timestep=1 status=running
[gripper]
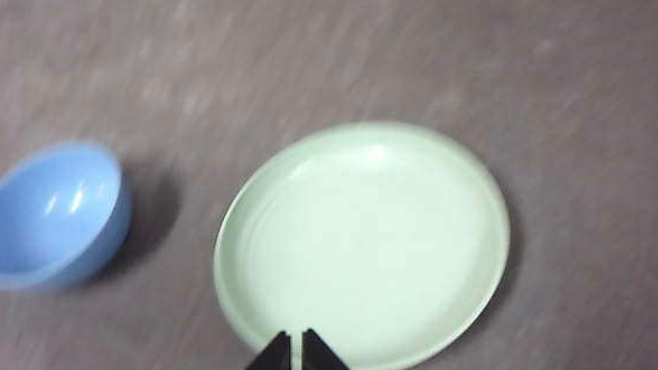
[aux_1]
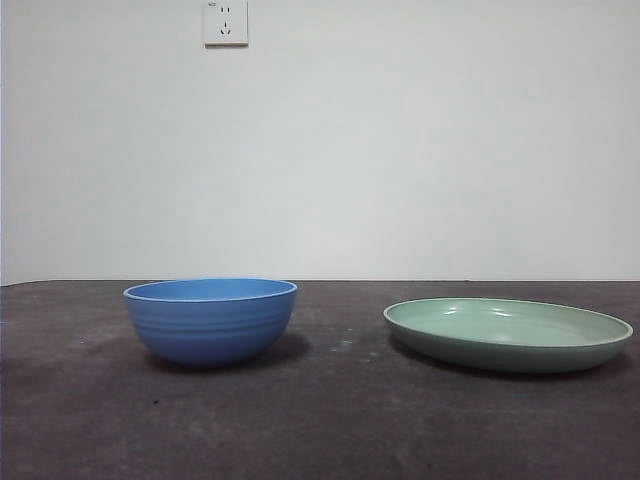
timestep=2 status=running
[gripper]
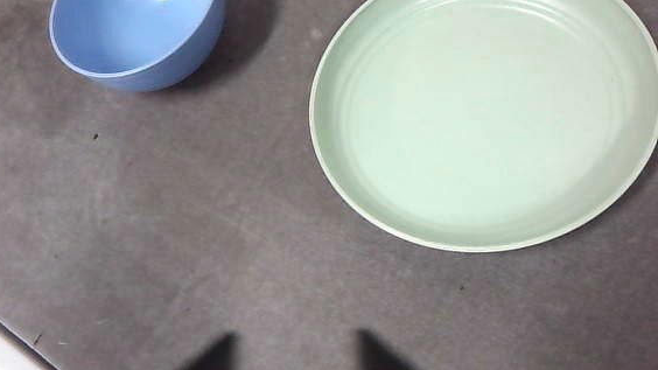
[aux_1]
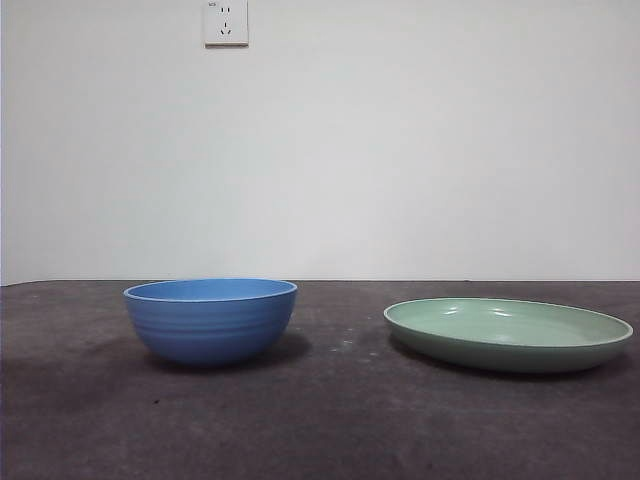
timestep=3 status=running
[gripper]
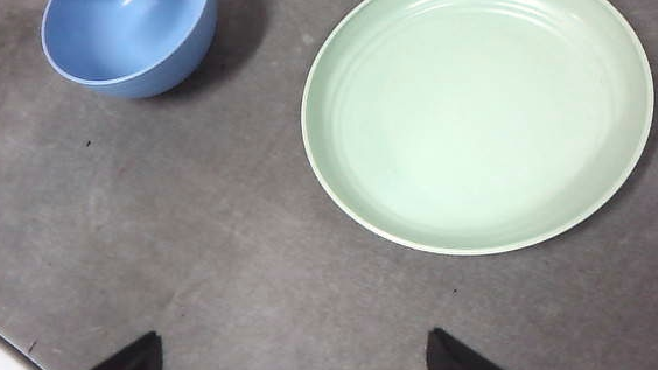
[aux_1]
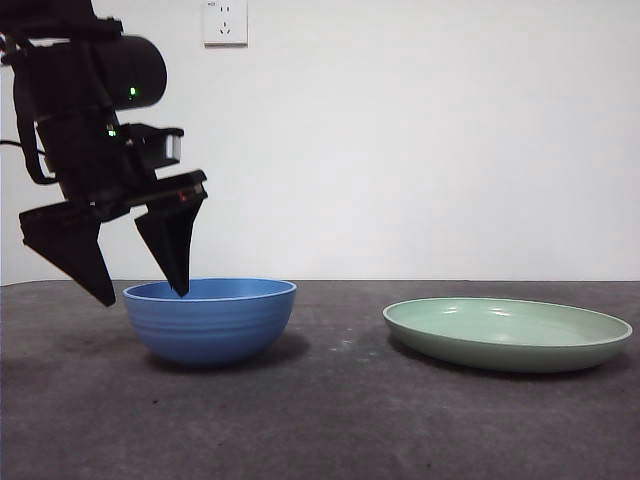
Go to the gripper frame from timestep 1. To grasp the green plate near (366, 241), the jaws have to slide right.
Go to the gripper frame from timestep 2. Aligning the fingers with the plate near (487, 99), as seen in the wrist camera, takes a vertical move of 2 centimetres up.
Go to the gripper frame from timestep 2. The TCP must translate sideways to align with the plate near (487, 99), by 12 centimetres right.
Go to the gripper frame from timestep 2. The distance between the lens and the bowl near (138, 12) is 43 centimetres.
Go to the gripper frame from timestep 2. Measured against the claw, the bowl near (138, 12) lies left.
